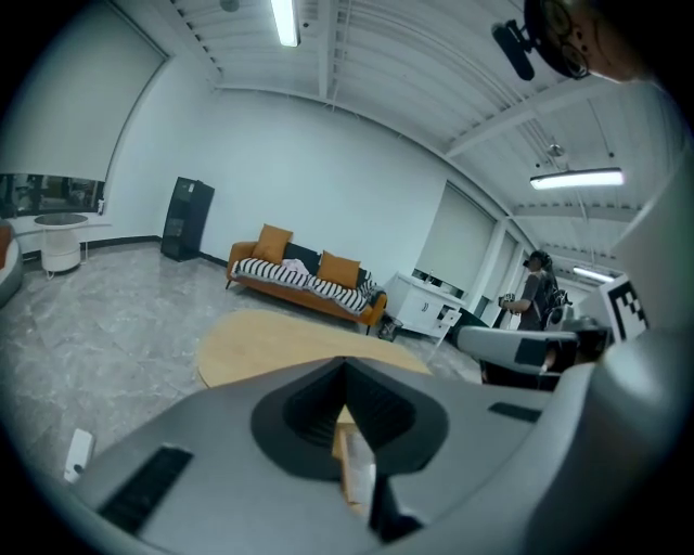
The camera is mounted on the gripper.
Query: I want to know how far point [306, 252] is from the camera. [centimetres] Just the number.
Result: 210.0
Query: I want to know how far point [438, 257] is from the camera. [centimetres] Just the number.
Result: 254.6
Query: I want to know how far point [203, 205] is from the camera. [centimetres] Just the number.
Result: 167.4
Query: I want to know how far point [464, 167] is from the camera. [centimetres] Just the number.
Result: 191.9
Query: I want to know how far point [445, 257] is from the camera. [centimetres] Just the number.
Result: 256.5
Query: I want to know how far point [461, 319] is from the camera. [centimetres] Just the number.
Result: 237.9
